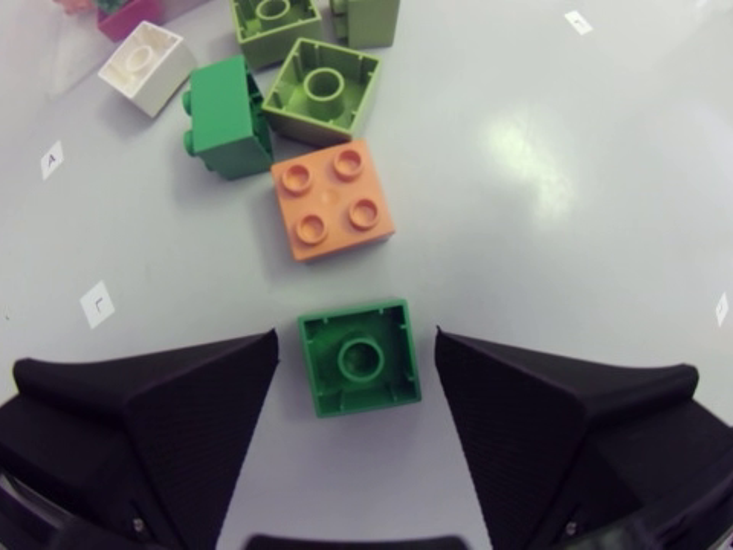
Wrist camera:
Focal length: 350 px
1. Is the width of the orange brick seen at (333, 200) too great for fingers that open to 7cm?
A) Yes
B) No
B
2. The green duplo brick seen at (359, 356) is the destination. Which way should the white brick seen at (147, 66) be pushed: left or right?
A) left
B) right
B
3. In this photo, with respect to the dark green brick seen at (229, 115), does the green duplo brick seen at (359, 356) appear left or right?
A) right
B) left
A
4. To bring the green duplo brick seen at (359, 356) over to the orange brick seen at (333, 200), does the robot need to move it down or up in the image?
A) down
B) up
B
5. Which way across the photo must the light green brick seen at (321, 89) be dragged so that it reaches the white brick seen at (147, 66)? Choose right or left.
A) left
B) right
A
